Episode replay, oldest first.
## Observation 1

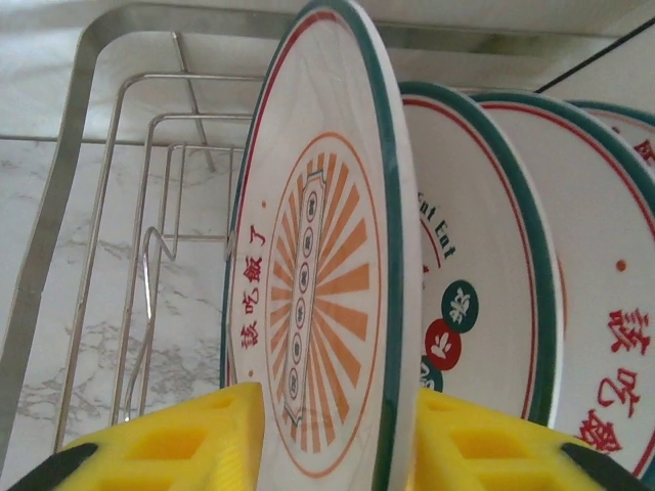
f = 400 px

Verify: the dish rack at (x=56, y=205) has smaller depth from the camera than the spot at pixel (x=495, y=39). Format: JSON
{"estimate": true}
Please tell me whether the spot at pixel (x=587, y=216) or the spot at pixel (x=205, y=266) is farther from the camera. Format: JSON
{"estimate": "spot at pixel (x=205, y=266)"}
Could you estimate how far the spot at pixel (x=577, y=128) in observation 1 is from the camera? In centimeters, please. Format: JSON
{"estimate_cm": 12.5}
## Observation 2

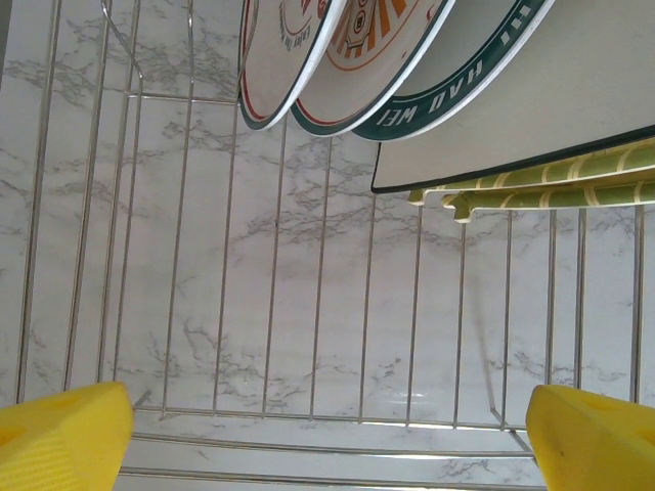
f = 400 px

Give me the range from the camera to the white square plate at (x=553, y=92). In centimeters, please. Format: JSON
{"estimate_cm": 15.9}
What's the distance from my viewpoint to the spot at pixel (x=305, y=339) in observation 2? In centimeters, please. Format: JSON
{"estimate_cm": 27.4}
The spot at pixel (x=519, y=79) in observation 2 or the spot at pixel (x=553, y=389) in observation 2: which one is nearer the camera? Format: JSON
{"estimate": "spot at pixel (x=553, y=389) in observation 2"}
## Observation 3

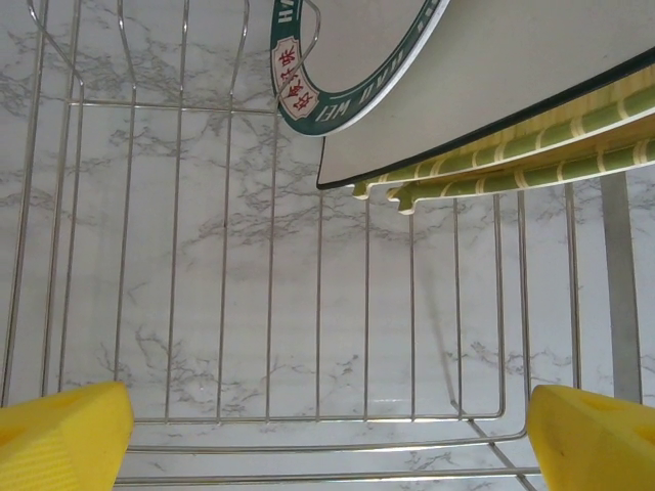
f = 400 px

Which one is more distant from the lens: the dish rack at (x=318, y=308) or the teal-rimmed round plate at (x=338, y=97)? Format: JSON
{"estimate": "dish rack"}
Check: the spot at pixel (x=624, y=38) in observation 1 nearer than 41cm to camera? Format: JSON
{"estimate": true}
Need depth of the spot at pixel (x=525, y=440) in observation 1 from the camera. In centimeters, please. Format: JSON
{"estimate_cm": 6.5}
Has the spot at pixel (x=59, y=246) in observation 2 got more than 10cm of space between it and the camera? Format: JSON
{"estimate": true}
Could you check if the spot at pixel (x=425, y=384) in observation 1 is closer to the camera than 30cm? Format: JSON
{"estimate": true}
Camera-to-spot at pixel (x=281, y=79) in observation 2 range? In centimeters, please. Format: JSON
{"estimate_cm": 19.4}
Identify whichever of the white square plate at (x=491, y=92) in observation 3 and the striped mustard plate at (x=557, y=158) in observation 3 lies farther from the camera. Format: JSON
{"estimate": "striped mustard plate"}
